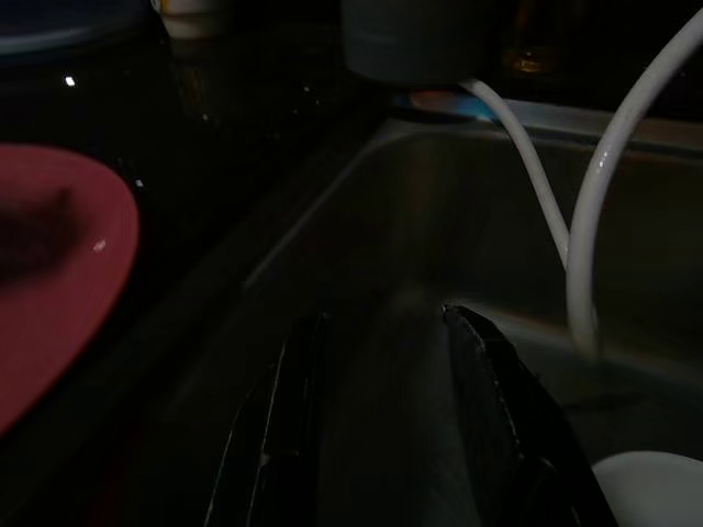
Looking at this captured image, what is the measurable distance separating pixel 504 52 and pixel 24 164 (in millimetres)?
319

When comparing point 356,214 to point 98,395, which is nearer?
point 98,395

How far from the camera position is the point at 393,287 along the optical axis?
14.66 inches

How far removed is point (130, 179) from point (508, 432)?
0.21m

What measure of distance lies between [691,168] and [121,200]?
12.97 inches

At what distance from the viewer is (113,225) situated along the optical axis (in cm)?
16.7

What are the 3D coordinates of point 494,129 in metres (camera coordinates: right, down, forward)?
(0.107, -0.093, 0.324)

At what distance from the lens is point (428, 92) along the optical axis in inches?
13.42

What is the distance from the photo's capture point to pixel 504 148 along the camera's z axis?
1.046 feet

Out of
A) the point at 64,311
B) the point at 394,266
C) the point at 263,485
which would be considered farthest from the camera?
the point at 394,266

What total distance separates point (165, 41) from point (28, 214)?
0.34 metres

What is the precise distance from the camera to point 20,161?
0.21 m

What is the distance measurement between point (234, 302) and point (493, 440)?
0.15 metres

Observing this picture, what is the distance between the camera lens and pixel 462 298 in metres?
0.39

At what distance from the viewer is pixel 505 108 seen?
311mm

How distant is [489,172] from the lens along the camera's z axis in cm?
32.7

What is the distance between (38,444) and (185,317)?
0.208ft

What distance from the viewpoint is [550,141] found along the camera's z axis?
0.31 m

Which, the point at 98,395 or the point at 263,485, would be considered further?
the point at 98,395

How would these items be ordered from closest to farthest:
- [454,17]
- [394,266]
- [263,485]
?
[263,485], [454,17], [394,266]

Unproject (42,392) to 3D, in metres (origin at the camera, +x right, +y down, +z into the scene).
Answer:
(-0.080, 0.036, 0.115)

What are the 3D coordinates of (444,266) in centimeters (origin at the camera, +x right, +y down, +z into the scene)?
(8.3, 0.9, 38.3)
